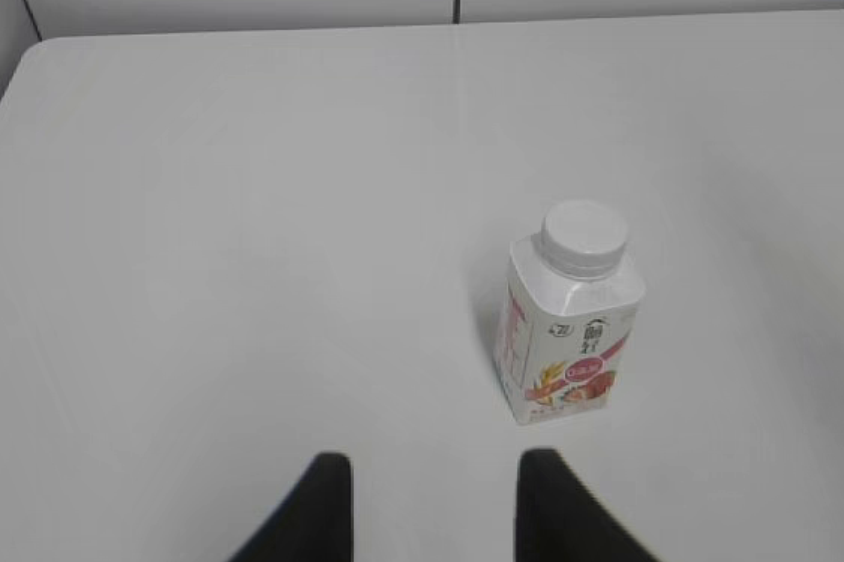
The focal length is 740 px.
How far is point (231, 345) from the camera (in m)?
0.430
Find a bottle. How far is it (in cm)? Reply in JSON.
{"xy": [567, 337], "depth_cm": 34.7}
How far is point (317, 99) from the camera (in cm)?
60.0
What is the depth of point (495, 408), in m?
0.396
